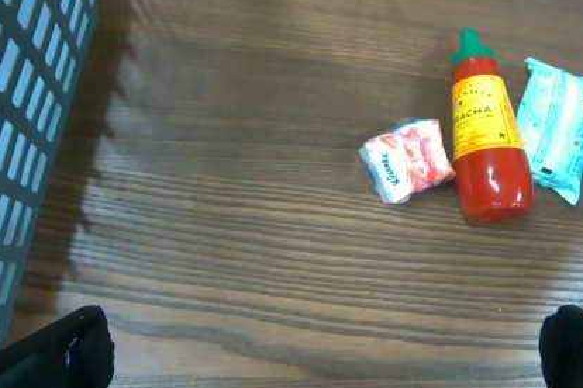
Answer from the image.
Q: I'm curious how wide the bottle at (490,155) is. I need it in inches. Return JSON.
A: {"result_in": 2.0}
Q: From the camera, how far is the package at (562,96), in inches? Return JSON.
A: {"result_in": 16.8}
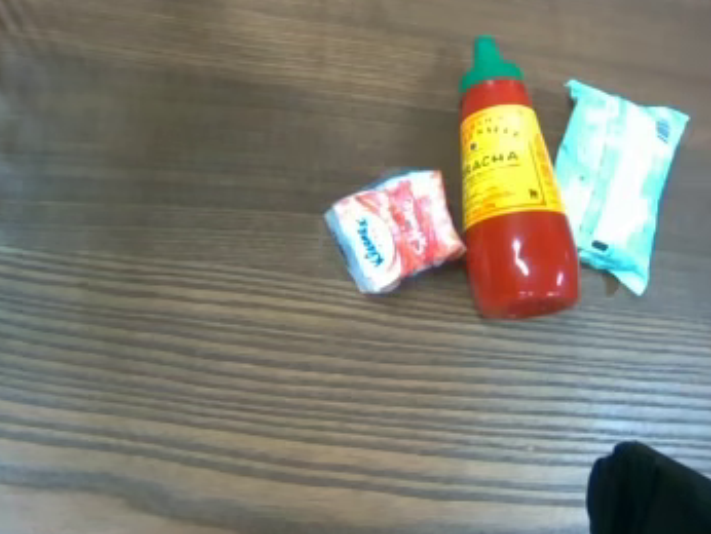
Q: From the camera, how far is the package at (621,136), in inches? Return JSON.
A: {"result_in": 16.4}
